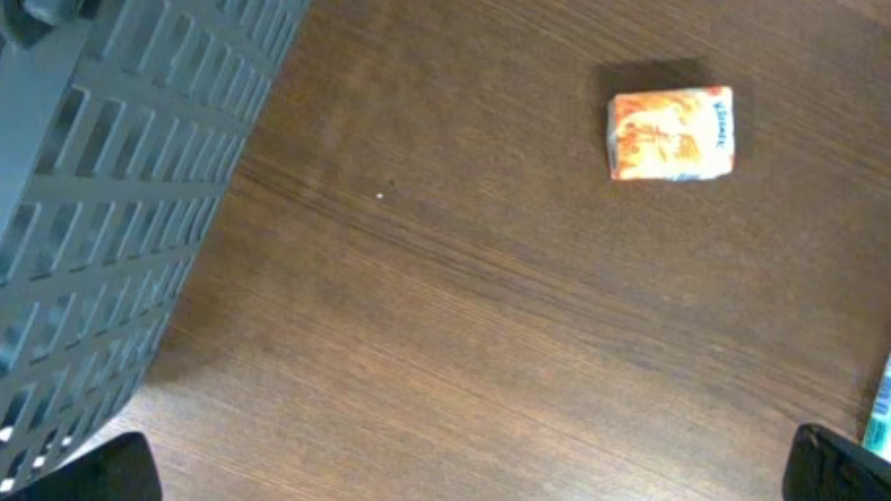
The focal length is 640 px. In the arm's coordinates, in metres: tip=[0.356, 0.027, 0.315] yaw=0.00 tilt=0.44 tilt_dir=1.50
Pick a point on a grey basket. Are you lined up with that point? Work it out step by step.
Grey basket: pixel (24, 319)
Going straight down, the gripper lands at: (459, 284)
Error right in the picture ~ -0.149 m
Error up in the picture ~ 0.004 m
Picture right, in the arm's axes = (cos(yaw), sin(yaw)) = (cos(0.00), sin(0.00)) = (1.000, 0.000)
Picture up, in the arm's axes = (-sin(yaw), cos(yaw)) = (0.000, 1.000)
Move = error right * picture right + error up * picture up = -0.149 * (1.000, 0.000) + 0.004 * (0.000, 1.000) = (-0.149, 0.004) m
Goal = tip + move = (0.356, 0.027) + (-0.149, 0.004) = (0.207, 0.031) m
Distance to move = sqrt((-0.149)**2 + 0.004**2) = 0.149 m
Lined up (within 0.02 m)? 0.149 >= 0.02, so no
